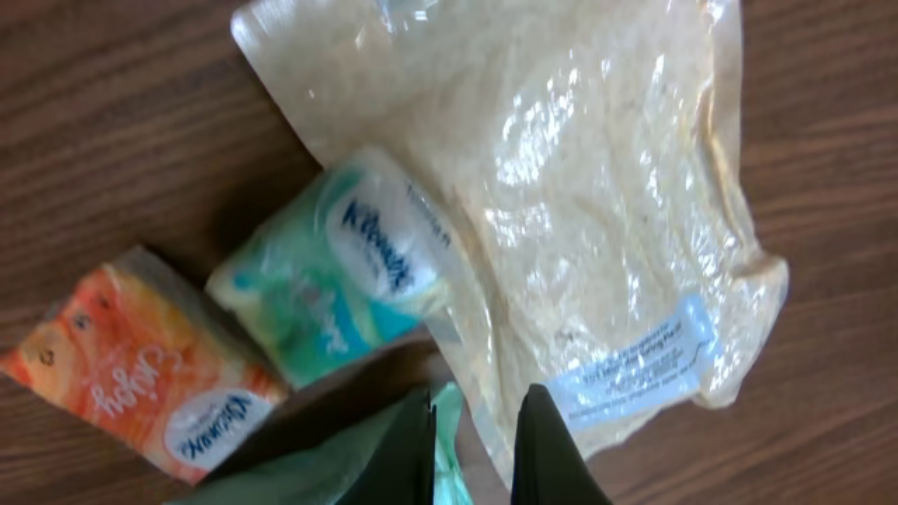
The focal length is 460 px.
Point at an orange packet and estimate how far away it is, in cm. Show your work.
Location: (132, 358)
Endpoints: (65, 303), (239, 444)
Apparent size = sqrt((239 - 65)^2 + (444 - 303)^2) = 224 px
Physical size: about 7.3 cm
Distance = focal length * physical size / apparent size = 460 * 7.3 / 224 = 15.0 cm
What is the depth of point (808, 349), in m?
0.236
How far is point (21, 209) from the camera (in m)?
0.158
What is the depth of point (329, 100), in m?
0.161
